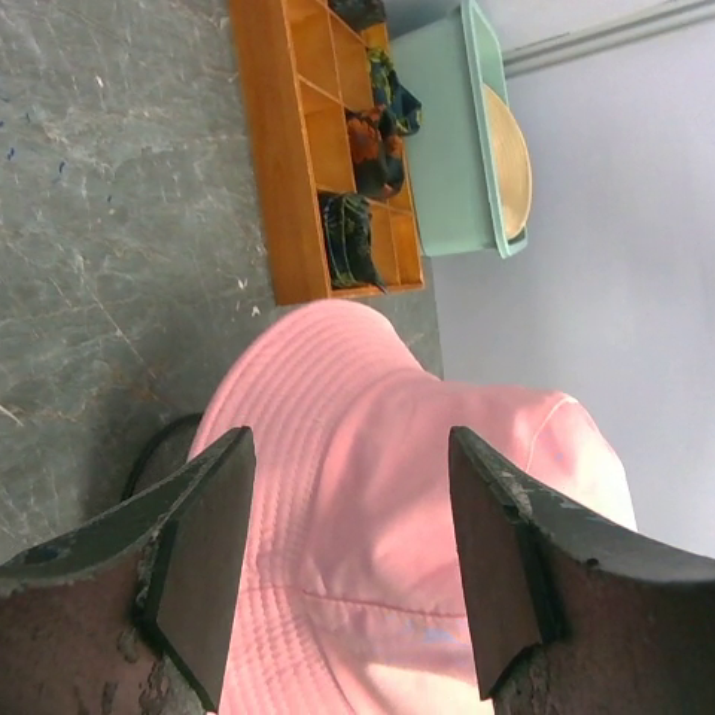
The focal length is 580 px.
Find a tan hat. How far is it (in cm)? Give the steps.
Location: (513, 160)
Edges: (502, 100), (522, 229)
Size in the image = sqrt((522 - 502)^2 + (229 - 100)^2) = 131 px
True size ≈ 16.6 cm
Distance from the camera = focal length * true size / size in the image = 580 * 16.6 / 131 = 73.5 cm
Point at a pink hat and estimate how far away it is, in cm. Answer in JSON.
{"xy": [350, 624], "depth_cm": 23.4}
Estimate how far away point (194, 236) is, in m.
0.390
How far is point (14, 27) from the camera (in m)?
0.281
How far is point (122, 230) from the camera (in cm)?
33.3
